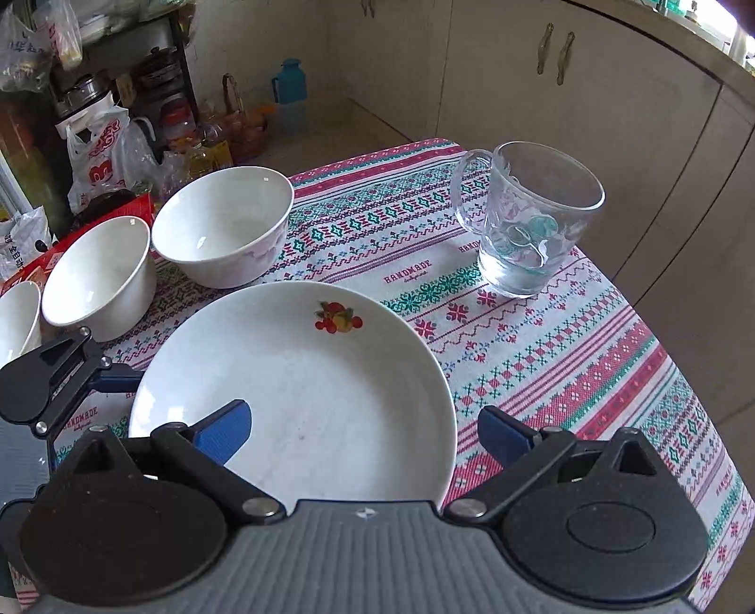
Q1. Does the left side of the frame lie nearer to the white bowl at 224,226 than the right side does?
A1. yes

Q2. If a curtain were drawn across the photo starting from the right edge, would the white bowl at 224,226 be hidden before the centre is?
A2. no

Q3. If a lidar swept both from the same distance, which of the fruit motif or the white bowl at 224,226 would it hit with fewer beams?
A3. the fruit motif

